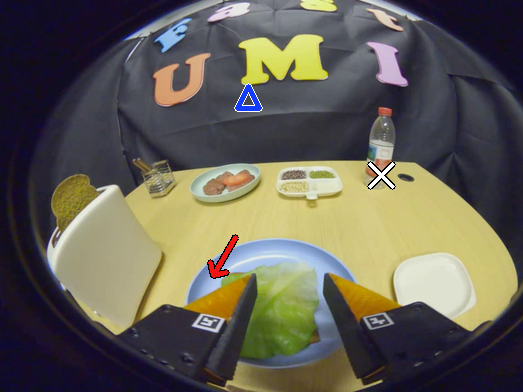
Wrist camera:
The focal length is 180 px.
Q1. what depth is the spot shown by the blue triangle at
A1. 0.615 metres

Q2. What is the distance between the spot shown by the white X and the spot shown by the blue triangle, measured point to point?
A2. 0.605 metres

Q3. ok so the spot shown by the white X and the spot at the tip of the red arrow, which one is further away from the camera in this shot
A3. the spot shown by the white X

